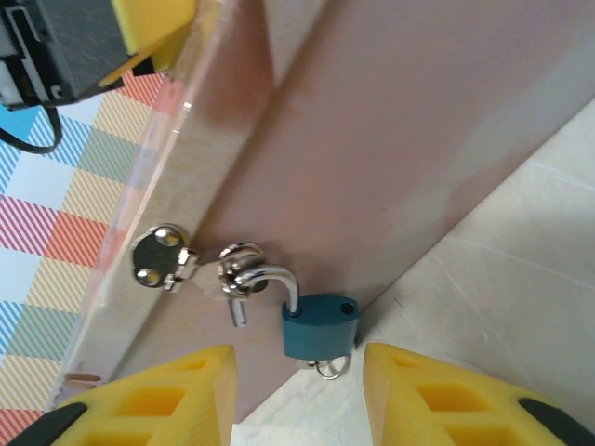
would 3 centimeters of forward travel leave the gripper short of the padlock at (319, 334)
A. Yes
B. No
B
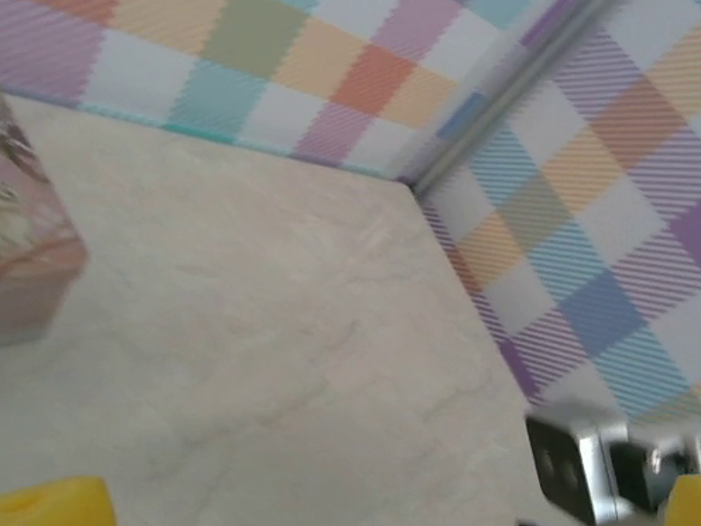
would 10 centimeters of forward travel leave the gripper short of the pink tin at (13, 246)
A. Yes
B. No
A
